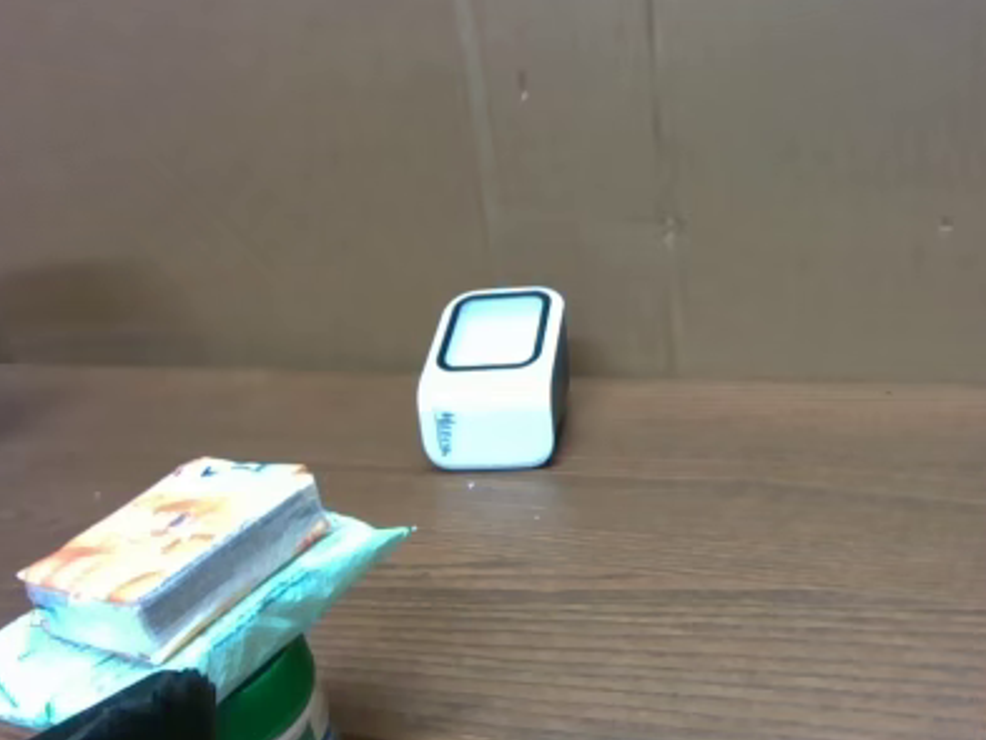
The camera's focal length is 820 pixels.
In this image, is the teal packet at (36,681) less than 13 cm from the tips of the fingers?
no
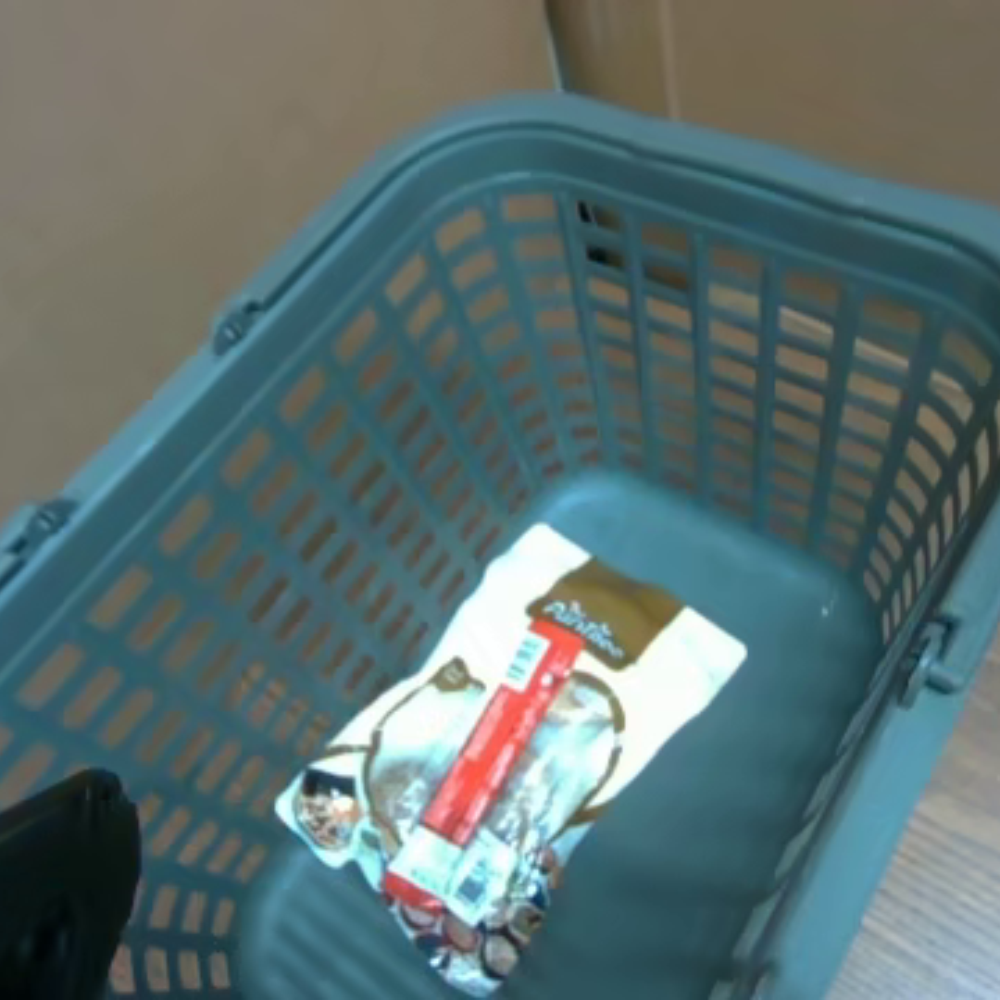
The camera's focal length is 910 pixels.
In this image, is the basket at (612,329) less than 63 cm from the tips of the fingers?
yes
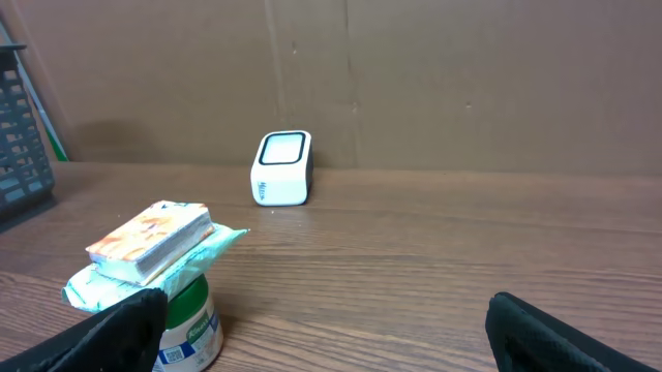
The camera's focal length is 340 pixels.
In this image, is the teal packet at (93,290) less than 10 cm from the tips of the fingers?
no
